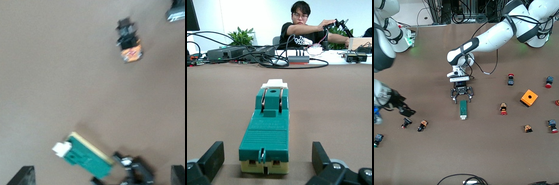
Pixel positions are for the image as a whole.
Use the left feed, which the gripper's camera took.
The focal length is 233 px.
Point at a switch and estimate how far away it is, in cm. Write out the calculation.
Pixel: (82, 155)
Opposite edges: (63, 141), (109, 172)
Span in pixels = √((109 - 63)² + (172 - 141)²) = 55 px
True span ≈ 12.6 cm
Depth = focal length · true span / span in pixels = 233 · 12.6 / 55 = 53.4 cm
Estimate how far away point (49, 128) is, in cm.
53.2
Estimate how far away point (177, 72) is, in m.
0.449
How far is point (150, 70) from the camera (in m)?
0.454
